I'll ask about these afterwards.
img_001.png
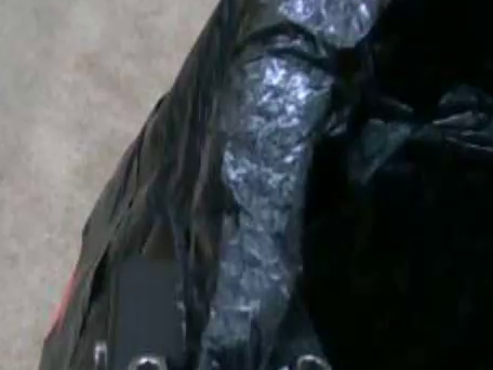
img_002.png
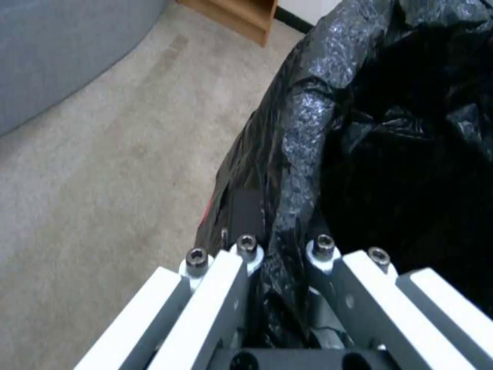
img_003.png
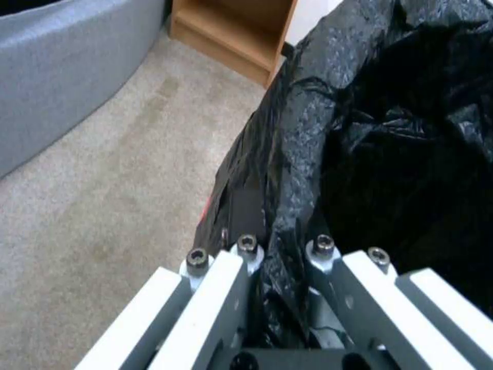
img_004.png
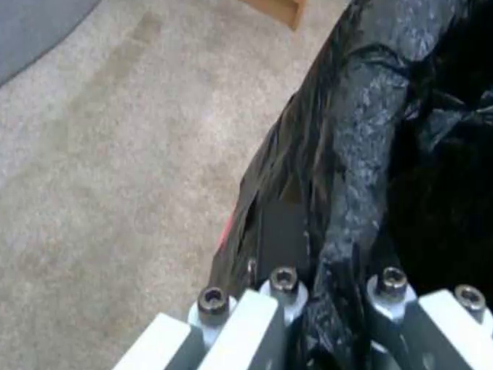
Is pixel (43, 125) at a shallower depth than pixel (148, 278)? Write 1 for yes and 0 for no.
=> 0
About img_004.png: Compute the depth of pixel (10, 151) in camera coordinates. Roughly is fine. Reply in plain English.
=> Judging by eye, pixel (10, 151) is 512 mm from the camera.
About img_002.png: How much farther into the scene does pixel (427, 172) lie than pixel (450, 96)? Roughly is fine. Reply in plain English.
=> The distance from the camera to pixel (427, 172) minus the distance to pixel (450, 96) comes out to 27 mm.
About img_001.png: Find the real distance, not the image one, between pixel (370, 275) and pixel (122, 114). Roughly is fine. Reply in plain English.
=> Pixel (370, 275) and pixel (122, 114) are 577 mm apart.
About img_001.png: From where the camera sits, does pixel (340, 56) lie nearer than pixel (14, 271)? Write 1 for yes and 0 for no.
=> 1
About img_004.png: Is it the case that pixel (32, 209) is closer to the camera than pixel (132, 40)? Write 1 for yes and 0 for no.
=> 1
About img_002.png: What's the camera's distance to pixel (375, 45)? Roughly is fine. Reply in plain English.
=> Relative to the camera, pixel (375, 45) sits at a depth of 132 mm.
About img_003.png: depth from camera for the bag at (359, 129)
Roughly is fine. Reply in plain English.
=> The bag at (359, 129) appears at a camera distance of 188 mm.
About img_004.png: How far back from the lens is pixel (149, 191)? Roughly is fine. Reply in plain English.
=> The range from the camera to pixel (149, 191) is 536 mm.
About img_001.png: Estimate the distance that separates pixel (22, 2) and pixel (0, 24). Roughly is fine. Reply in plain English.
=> The segment joining pixel (22, 2) and pixel (0, 24) has a length of 65 mm.
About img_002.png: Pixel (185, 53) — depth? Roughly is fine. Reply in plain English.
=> From where the picture was taken, pixel (185, 53) is about 856 mm away.
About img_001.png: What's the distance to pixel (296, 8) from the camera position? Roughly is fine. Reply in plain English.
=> The distance between the camera and pixel (296, 8) comes out to 123 mm.
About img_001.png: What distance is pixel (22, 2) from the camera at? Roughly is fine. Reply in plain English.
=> Pixel (22, 2) sits 794 mm from the camera.
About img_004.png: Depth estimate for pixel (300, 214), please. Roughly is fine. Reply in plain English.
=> The depth at pixel (300, 214) is 111 mm.
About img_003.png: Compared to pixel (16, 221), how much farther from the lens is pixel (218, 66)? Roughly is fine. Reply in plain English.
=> The distance from the camera to pixel (218, 66) exceeds that to pixel (16, 221) by 507 mm.
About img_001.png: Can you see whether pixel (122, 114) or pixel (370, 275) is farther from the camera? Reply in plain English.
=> Seen from the camera, of pixel (122, 114) and pixel (370, 275) the further one is pixel (122, 114).
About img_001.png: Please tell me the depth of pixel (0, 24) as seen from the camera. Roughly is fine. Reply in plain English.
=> The distance between the lens and pixel (0, 24) is 741 mm.
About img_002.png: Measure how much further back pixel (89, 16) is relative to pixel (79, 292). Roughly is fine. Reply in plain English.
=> Depth-wise, pixel (89, 16) exceeds pixel (79, 292) by 165 mm.
